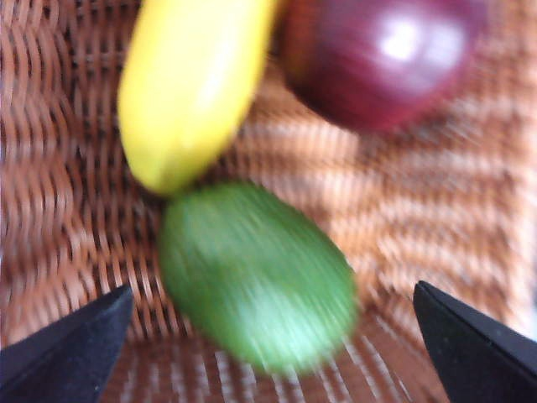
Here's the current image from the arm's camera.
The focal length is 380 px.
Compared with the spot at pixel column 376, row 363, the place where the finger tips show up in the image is higher.
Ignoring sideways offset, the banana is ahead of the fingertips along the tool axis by 1.6 centimetres.
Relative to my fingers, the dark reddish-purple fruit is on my right.
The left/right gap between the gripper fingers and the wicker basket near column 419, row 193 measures 6.2 centimetres right.
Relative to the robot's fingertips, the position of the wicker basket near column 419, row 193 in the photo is higher.
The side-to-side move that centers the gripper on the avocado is 0.7 centimetres left.
